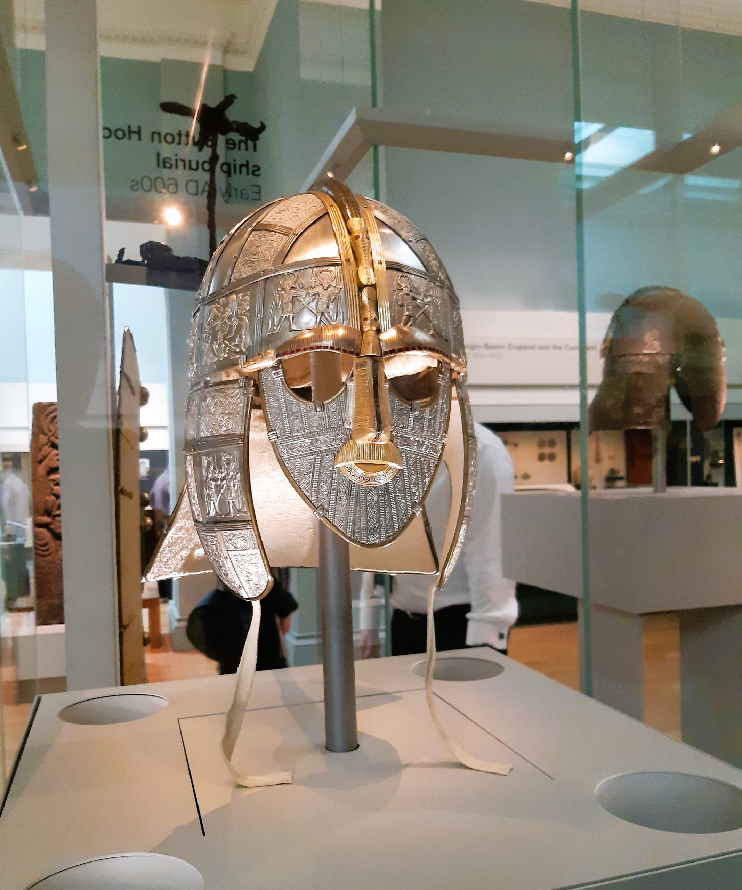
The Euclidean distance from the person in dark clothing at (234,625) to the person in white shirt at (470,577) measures 75 centimeters.
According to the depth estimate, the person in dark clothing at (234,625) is 329 centimeters from the camera.
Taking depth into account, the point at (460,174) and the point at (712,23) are 143 centimeters apart.
